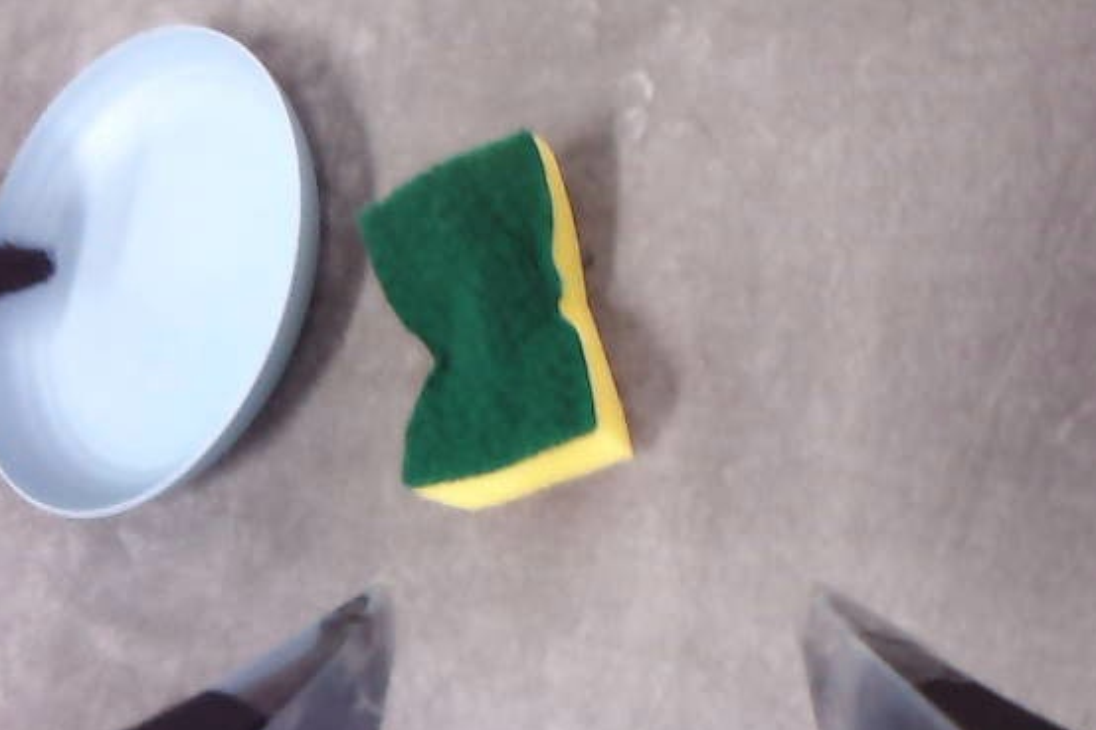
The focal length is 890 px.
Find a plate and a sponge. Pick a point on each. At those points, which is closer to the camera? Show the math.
Plate: pixel (149, 262), depth ≈ 38.2 cm
Sponge: pixel (489, 321), depth ≈ 26.0 cm
Compare the depths: 26.0 < 38.2
Answer: sponge
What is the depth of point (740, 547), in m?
0.254
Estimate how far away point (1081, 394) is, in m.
0.222
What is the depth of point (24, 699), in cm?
38.3
